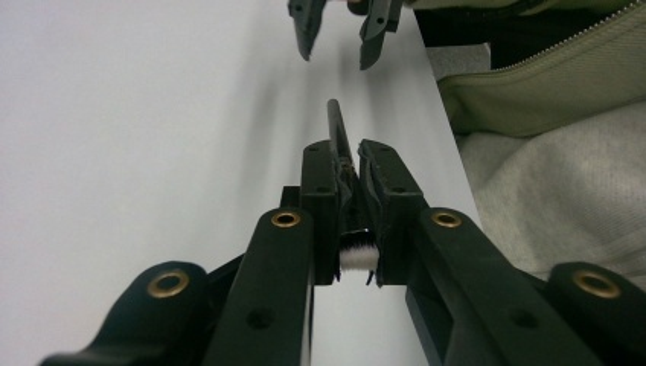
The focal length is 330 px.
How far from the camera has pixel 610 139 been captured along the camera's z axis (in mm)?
191

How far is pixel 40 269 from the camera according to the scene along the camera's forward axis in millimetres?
186

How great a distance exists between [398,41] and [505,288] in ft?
1.08

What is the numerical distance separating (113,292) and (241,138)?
0.13 meters

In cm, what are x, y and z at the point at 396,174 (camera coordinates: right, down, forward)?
(2.1, -0.2, 9.5)

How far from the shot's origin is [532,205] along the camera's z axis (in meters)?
0.23

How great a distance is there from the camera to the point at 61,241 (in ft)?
0.64

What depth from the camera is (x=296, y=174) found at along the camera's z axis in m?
0.23

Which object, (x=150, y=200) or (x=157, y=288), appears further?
(x=150, y=200)

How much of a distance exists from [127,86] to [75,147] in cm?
7.4

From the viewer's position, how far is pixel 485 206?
0.788ft

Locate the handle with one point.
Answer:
[335, 121]

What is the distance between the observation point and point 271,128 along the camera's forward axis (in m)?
0.26

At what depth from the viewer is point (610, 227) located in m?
0.18

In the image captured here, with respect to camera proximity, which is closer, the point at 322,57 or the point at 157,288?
the point at 157,288

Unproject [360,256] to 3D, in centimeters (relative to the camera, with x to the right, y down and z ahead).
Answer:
(1.0, 2.0, 8.9)

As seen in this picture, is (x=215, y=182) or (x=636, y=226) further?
(x=215, y=182)

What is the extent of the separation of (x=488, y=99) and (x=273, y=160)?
175 millimetres
